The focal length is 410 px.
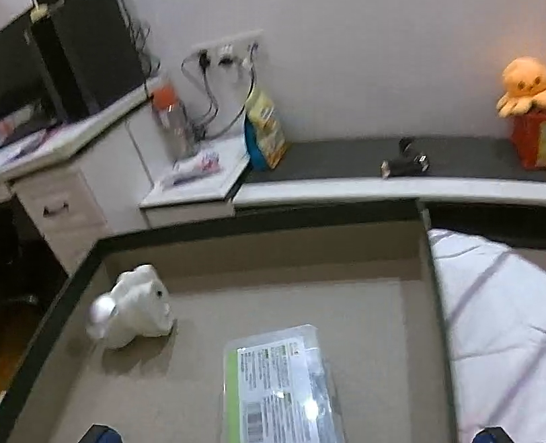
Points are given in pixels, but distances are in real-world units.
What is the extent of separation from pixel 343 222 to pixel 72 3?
44.77 inches

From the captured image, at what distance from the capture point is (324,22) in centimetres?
112.4

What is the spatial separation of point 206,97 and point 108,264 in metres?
1.105

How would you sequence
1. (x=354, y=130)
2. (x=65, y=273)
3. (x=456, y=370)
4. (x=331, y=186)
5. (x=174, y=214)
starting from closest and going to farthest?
(x=456, y=370) → (x=331, y=186) → (x=174, y=214) → (x=354, y=130) → (x=65, y=273)

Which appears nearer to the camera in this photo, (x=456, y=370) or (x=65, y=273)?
(x=456, y=370)

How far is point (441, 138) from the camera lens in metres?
1.183

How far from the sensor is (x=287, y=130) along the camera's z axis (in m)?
1.361

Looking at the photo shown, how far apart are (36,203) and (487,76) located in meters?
1.352

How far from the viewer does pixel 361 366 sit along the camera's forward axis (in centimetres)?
24.0

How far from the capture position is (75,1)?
3.259 feet

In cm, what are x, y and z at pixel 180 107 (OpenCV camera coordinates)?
(-30.2, -38.7, 132.0)

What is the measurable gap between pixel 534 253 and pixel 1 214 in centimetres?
213.3

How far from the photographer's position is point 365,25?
1.094 m

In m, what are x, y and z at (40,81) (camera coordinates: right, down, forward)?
(-0.838, -0.556, 1.291)

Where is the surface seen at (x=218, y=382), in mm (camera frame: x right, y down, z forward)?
(-37, 105, 257)

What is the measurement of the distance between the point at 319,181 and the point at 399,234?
814 millimetres

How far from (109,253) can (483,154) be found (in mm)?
1037

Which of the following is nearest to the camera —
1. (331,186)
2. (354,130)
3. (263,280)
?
(263,280)

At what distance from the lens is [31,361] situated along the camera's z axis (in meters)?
0.252

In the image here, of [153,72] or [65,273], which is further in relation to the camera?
[65,273]

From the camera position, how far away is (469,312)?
0.253 meters

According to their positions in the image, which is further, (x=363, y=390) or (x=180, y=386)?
(x=180, y=386)

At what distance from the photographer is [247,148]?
1220mm
